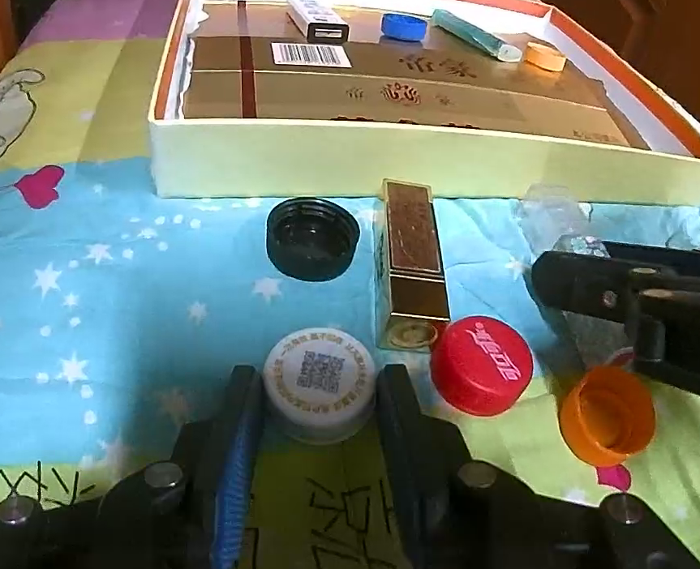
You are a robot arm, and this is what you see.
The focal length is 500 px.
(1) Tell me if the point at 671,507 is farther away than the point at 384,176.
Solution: No.
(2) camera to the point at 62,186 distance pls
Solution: The camera depth at the point at 62,186 is 16.5 centimeters.
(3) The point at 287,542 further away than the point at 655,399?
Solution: No.
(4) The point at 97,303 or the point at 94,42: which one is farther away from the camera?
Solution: Of the point at 97,303 and the point at 94,42, the more distant from the viewpoint is the point at 94,42.
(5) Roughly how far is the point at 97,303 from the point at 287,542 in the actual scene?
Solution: The estimated distance from the point at 287,542 to the point at 97,303 is 8.8 centimeters.
